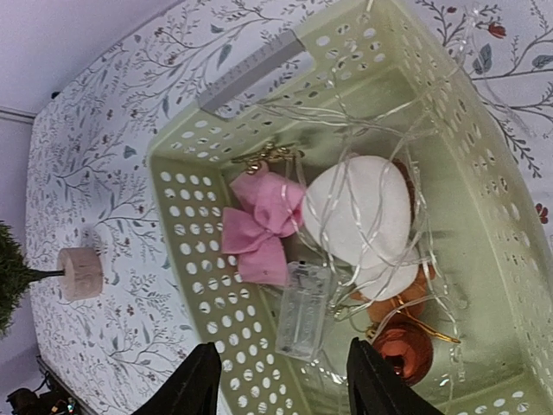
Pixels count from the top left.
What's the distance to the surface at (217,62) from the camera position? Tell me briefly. That's 29.1 cm.
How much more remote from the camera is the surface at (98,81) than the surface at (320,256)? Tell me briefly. The surface at (98,81) is farther by 20.3 cm.
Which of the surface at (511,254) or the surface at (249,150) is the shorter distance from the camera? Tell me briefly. It's the surface at (511,254).
